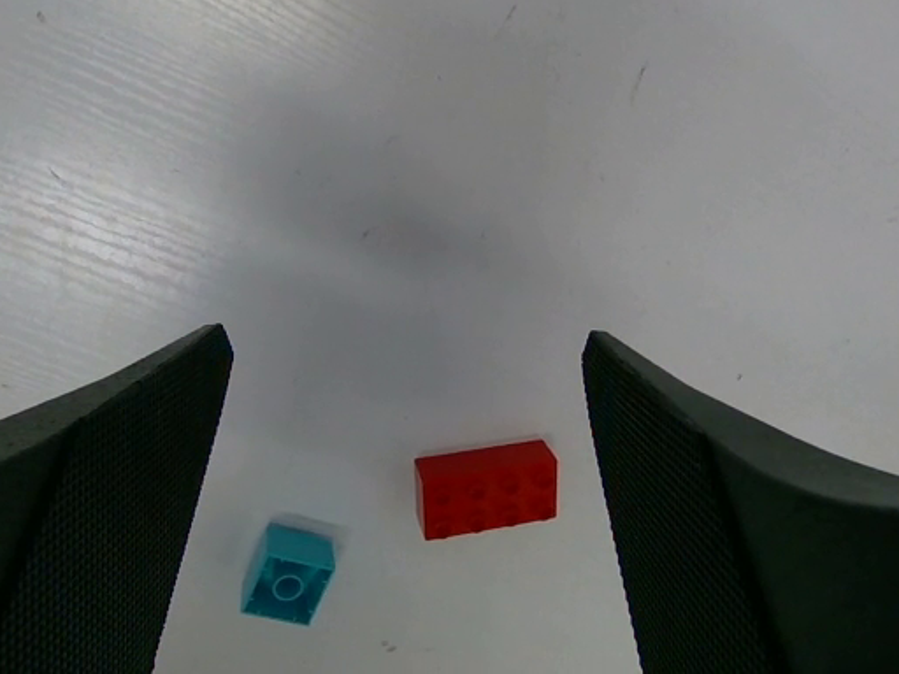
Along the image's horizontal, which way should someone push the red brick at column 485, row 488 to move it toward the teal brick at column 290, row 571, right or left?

Left

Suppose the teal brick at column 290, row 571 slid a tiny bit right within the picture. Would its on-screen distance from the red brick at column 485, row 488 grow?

No

